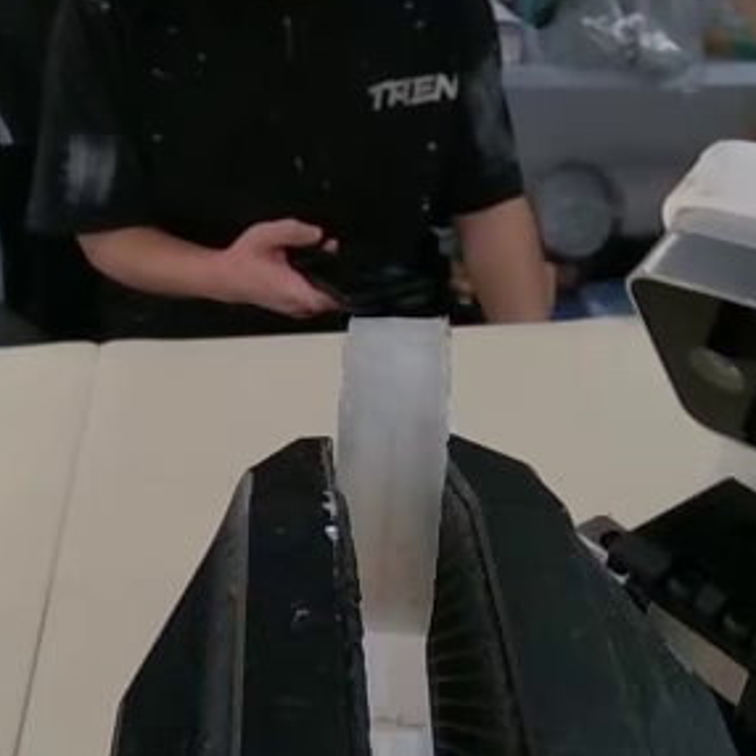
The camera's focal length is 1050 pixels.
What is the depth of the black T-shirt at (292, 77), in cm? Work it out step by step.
True span ≈ 43.3 cm
Opposite edges: (53, 52), (502, 99)
Span in the image = √((502 − 53)² + (99 − 52)²) = 451 px
Distance = focal length × true span ÷ span in the image = 1050 × 43.3 ÷ 451 = 100.8 cm
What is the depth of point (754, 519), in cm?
17.0
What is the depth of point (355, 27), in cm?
94.2
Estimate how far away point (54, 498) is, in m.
0.52
